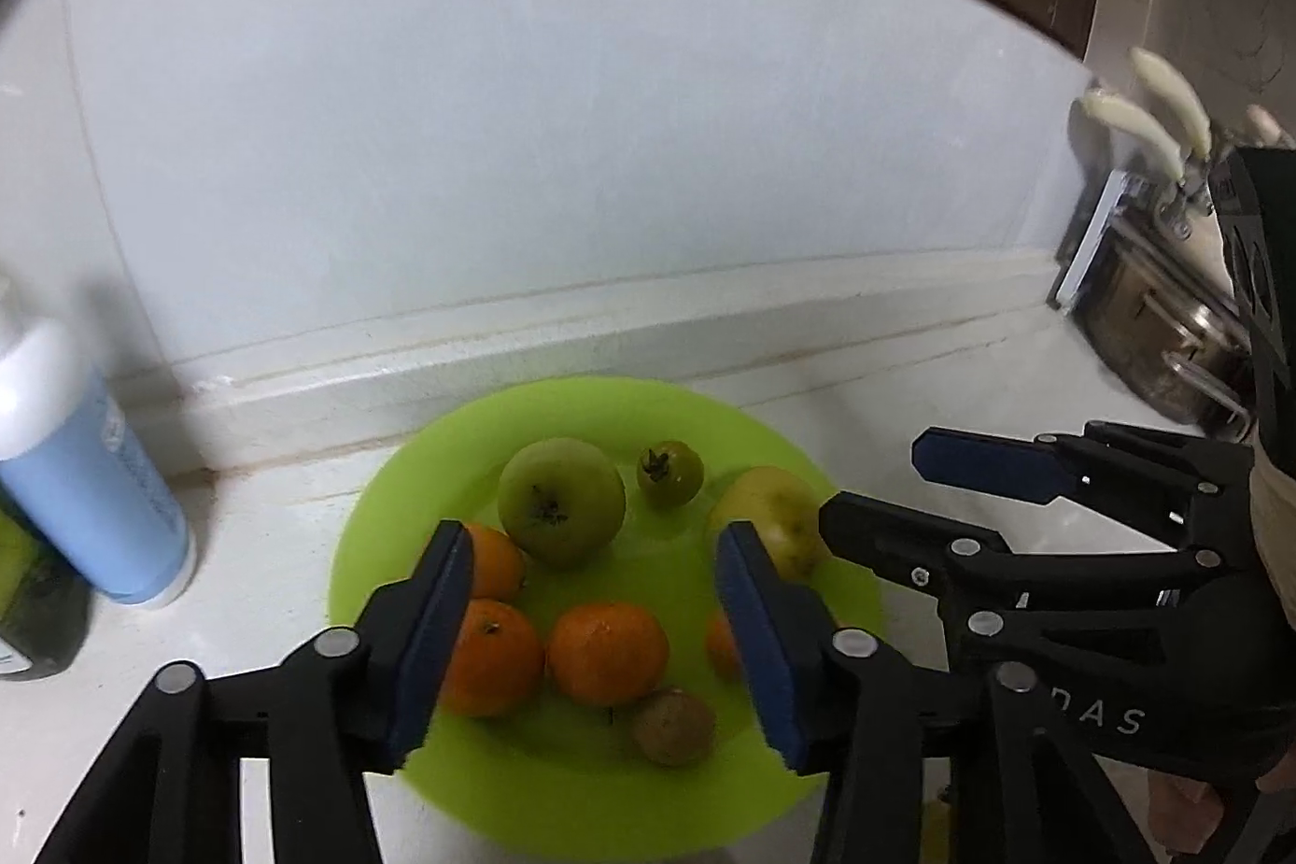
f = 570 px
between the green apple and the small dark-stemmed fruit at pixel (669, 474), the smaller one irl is the small dark-stemmed fruit.
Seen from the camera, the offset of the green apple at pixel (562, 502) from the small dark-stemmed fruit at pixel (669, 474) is 4.4 centimeters left, 0.5 centimeters down and 3.4 centimeters back.
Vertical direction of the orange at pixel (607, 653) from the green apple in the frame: down
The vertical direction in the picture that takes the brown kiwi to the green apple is up.
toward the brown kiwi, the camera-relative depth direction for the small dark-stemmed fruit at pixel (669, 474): closer
